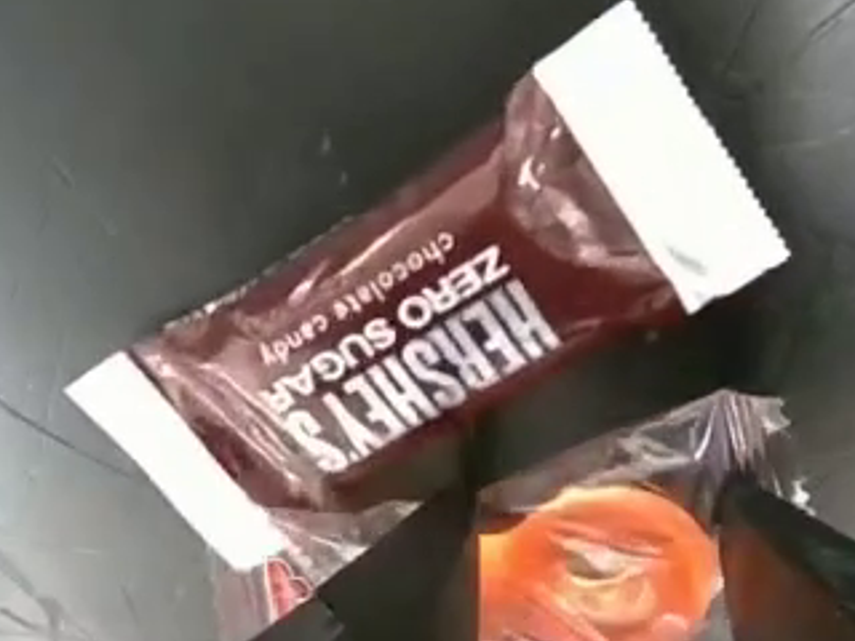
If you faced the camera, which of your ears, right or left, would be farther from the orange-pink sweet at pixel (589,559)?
right

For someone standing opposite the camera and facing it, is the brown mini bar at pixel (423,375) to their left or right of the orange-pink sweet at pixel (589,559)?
right

